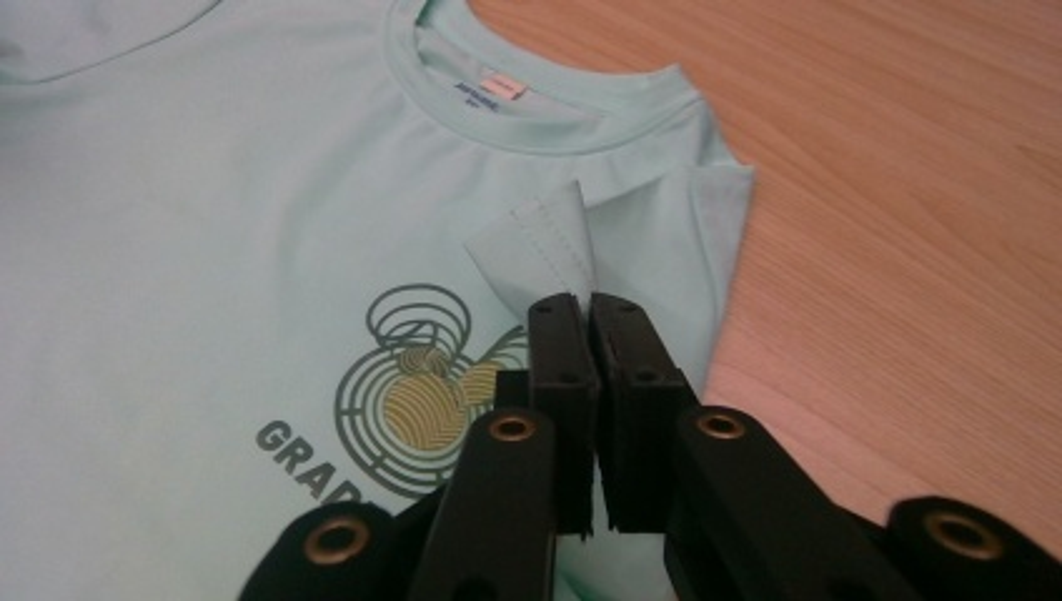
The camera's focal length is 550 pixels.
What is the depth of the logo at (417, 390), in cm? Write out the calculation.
Physical span: about 5.8 cm
Edges: (374, 476), (462, 304)
Span in pixels = sqrt((462 - 374)^2 + (476 - 304)^2) = 193 px
Depth = focal length * physical span / span in pixels = 550 * 5.8 / 193 = 16.5 cm
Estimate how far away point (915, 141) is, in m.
0.226
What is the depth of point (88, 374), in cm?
16.3
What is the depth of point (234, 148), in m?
0.207
